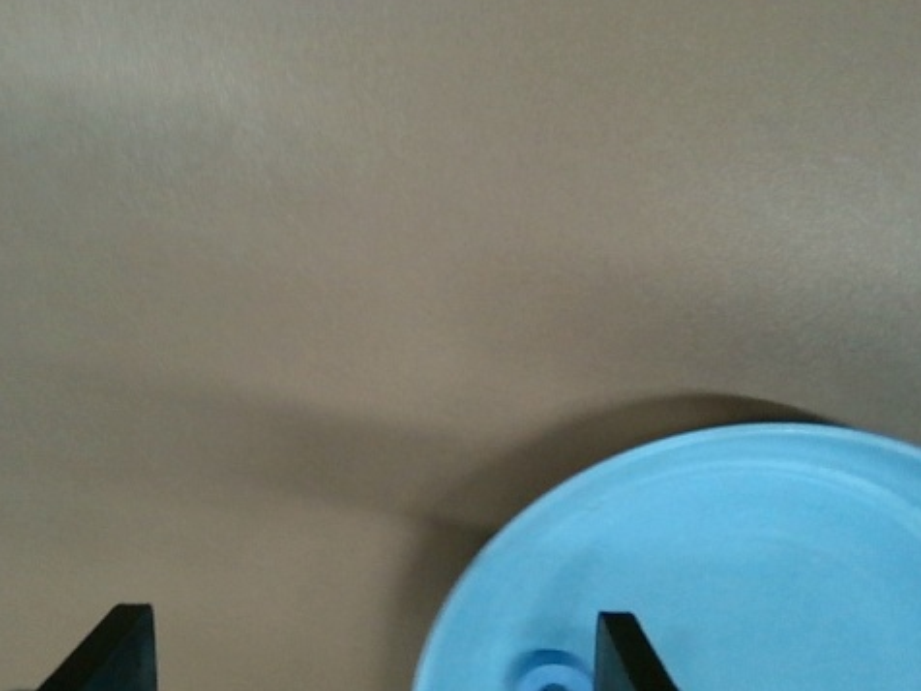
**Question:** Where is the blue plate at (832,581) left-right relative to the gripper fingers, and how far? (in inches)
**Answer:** right: 5 in

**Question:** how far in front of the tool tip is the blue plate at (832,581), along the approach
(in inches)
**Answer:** approx. 3 in

